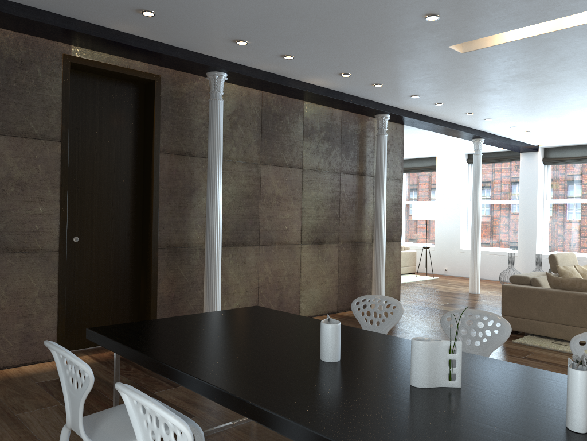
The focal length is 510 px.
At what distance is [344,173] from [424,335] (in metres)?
2.55

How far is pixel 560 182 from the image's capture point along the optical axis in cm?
1101

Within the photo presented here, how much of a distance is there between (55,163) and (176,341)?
287 centimetres

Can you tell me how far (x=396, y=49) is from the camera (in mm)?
4913

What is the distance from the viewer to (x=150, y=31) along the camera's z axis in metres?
4.56

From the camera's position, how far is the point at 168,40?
479 centimetres

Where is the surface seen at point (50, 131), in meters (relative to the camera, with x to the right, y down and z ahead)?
(-2.19, -0.80, 4.59)

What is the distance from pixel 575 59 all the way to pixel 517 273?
637 cm

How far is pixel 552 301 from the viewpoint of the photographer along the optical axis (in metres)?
5.81

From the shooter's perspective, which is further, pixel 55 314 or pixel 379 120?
pixel 379 120

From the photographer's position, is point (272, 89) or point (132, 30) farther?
point (272, 89)

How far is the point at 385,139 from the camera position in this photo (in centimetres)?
750

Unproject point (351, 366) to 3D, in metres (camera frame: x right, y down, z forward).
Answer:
(0.25, 0.62, 2.16)

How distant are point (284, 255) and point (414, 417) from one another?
16.3 feet

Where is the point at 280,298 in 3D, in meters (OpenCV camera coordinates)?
(-0.17, 1.00, 6.53)

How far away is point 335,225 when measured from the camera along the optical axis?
722 cm

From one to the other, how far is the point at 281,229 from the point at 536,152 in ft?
23.7

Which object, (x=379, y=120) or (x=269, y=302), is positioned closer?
(x=269, y=302)

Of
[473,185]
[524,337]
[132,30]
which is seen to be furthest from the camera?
[473,185]

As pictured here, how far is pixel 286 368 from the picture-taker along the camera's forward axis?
2.10 metres

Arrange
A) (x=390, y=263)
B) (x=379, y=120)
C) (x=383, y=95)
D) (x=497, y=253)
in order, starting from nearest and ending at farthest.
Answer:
(x=383, y=95) → (x=379, y=120) → (x=390, y=263) → (x=497, y=253)

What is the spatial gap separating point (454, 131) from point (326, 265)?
3592 millimetres

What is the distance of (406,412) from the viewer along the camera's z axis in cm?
166
